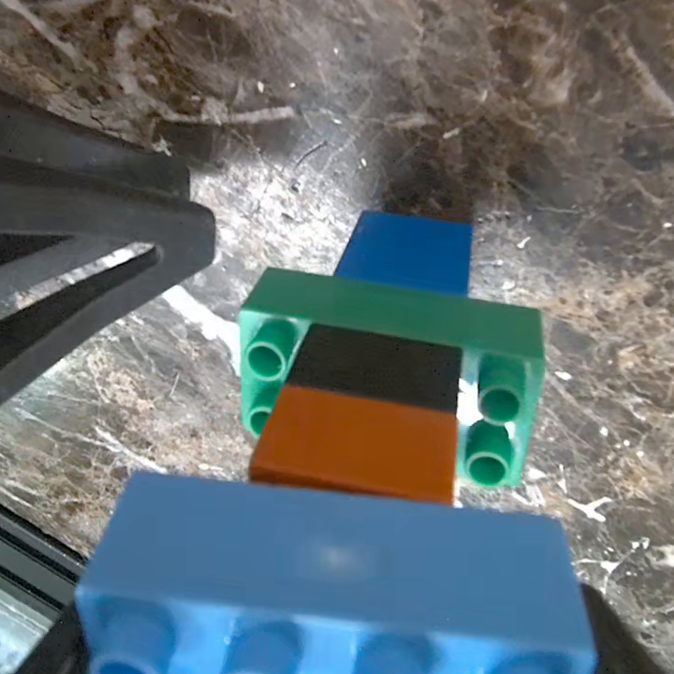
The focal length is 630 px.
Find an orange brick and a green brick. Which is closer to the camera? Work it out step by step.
Orange brick: at (338, 442), depth ≈ 10.3 cm
Green brick: at (494, 332), depth ≈ 12.9 cm
Comparison: 10.3 < 12.9
Closer to the camera: orange brick
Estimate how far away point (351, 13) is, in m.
0.166
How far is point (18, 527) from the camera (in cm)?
30.9
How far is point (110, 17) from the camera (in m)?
0.183
